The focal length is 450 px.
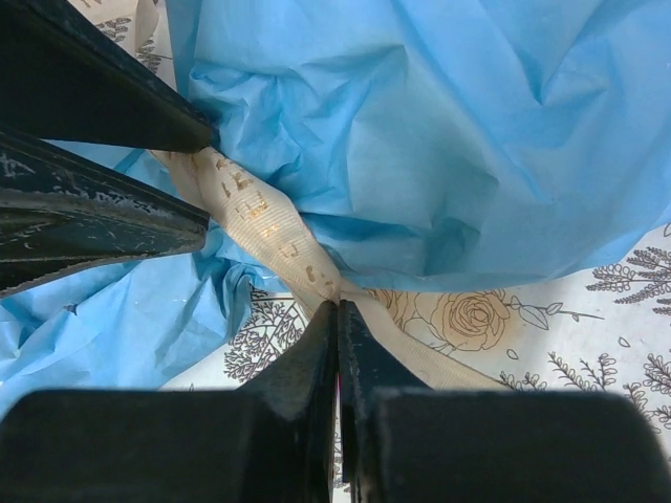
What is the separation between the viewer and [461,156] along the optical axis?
0.11 m

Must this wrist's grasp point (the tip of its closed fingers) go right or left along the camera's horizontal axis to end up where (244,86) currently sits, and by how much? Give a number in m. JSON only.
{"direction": "left", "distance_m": 0.026}

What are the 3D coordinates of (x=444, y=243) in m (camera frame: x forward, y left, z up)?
(0.121, -0.029, 0.002)

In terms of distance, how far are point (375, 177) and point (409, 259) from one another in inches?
1.01

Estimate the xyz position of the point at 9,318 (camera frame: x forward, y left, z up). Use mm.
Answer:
(157, 113, -23)

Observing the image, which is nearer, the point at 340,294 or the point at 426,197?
the point at 426,197

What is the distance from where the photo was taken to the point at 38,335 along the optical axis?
0.15 m

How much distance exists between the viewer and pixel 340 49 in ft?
0.35

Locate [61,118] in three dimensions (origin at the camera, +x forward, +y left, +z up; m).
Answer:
(0.121, 0.073, 0.035)

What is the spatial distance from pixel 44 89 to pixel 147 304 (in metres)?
0.07

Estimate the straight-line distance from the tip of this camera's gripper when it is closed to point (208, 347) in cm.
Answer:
4.7

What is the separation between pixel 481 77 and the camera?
0.10m

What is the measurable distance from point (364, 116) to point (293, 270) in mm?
49

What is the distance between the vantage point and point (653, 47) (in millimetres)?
105

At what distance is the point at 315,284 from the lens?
137 mm

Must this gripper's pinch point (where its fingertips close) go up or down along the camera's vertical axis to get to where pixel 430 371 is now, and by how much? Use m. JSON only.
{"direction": "down", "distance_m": 0.026}

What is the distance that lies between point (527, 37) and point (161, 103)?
0.09 meters

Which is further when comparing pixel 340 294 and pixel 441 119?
pixel 340 294

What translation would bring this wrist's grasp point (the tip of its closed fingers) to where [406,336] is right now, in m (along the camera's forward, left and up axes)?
(0.023, -0.026, -0.013)

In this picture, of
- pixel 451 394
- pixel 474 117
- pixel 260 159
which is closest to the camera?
pixel 451 394

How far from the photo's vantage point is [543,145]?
0.11 m

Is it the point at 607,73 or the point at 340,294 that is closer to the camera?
the point at 607,73

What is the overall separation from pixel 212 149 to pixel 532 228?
0.302 feet

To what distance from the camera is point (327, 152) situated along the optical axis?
0.12 metres

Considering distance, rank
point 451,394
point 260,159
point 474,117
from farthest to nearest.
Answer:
point 260,159, point 474,117, point 451,394

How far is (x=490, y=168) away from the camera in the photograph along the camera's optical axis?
4.17 inches

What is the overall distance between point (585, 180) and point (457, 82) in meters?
0.04
